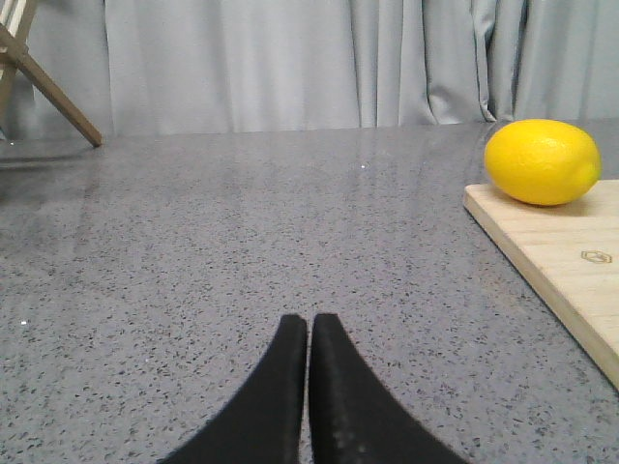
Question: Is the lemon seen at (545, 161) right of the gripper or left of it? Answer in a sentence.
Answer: Compared with the jaws, the lemon seen at (545, 161) is off to the right.

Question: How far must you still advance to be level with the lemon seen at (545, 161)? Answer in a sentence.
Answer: The remaining forward travel before the fingers are even with the lemon seen at (545, 161) is 230 millimetres.

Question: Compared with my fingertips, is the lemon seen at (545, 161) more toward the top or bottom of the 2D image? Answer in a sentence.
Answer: The lemon seen at (545, 161) is closer to the top edge than the fingertips.

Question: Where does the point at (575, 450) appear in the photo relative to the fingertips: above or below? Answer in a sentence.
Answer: The point at (575, 450) appears below the fingertips in the photo.

